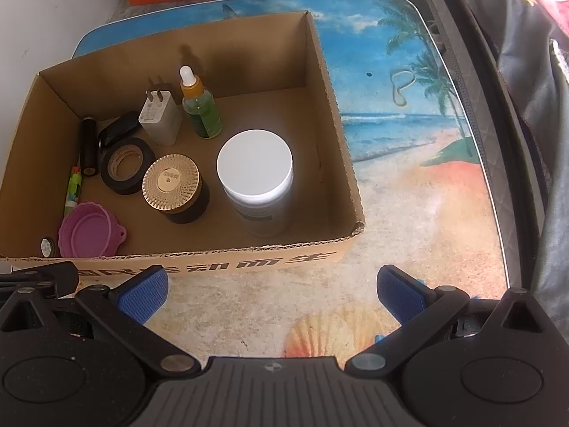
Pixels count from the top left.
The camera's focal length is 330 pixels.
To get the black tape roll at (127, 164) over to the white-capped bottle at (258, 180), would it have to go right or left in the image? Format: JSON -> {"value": "right"}
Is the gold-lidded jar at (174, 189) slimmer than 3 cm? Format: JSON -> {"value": false}
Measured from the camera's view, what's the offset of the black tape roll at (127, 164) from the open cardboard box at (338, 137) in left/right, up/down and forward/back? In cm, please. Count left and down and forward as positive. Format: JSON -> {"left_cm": 20.7, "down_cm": 0.7, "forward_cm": 13.0}
